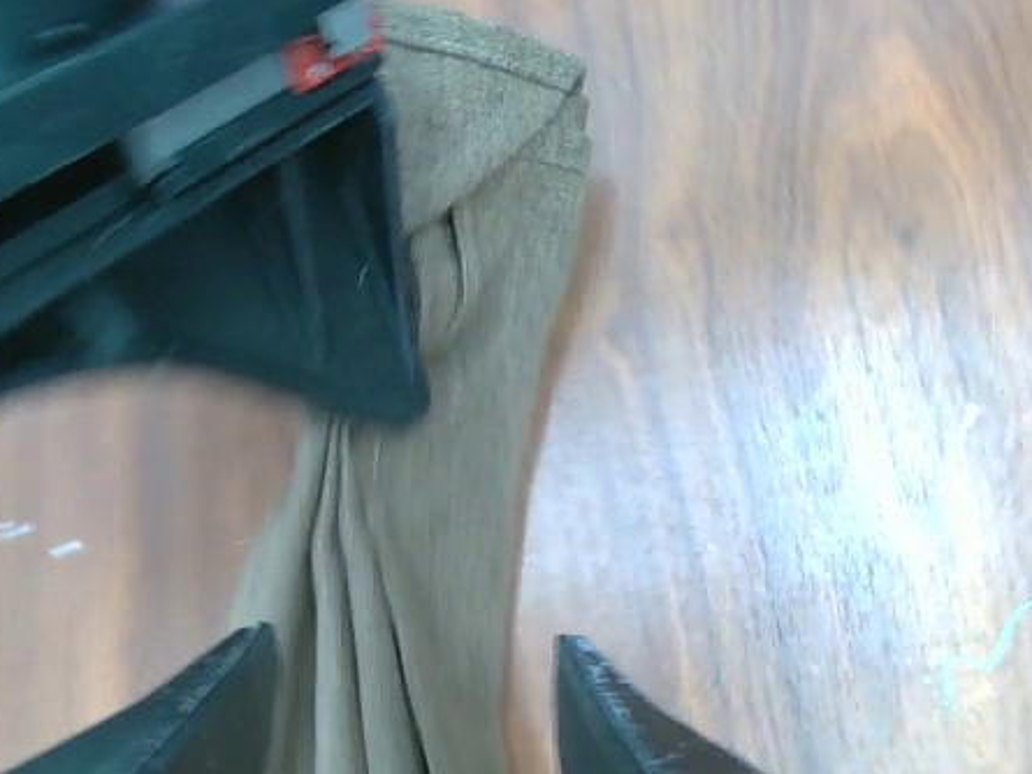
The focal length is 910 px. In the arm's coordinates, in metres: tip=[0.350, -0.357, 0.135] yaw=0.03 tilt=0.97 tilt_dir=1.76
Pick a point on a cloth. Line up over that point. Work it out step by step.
Cloth: at (383, 561)
Where the gripper would land: (523, 633)
Error right in the image ≈ -0.036 m
Error up in the image ≈ 0.020 m
Image right, in the arm's axes = (cos(yaw), sin(yaw)) = (cos(0.03), sin(0.03)) = (1.000, 0.030)
Image up, in the arm's axes = (-sin(yaw), cos(yaw)) = (-0.030, 1.000)
Move = error right × image right + error up × image up = -0.036 × (1.000, 0.030) + 0.020 × (-0.030, 1.000) = (-0.037, 0.019) m
New position = tip + move = (0.350, -0.357) + (-0.037, 0.019) = (0.313, -0.338) m
Distance to move = √((-0.037)² + 0.019²) = 0.042 m
Lined up already (within 0.02 m)? 0.042 ≥ 0.02, so no
